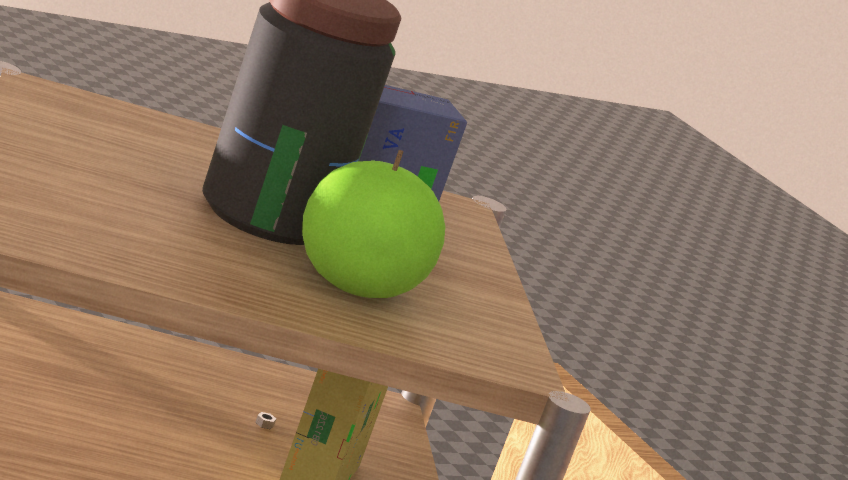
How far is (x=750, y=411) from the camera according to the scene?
4.923m

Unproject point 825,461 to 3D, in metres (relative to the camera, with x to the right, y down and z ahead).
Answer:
(0.908, 0.501, 4.787)

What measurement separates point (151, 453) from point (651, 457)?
0.455m

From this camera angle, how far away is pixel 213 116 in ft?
18.485

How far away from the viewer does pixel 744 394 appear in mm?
5014

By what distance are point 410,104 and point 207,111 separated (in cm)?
454.7

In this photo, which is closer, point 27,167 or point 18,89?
point 27,167

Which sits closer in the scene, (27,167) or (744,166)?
(27,167)

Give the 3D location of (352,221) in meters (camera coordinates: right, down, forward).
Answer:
(-0.034, -0.009, 1.006)

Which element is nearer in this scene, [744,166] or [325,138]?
[325,138]

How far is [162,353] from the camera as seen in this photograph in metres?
1.229

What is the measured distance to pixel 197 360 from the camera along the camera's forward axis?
123.6 centimetres

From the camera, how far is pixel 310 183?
105.9 cm

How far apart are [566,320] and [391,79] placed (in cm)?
169.8

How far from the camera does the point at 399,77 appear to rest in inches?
260.59

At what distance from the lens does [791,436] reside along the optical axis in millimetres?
4861

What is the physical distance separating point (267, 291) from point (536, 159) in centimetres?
529.1
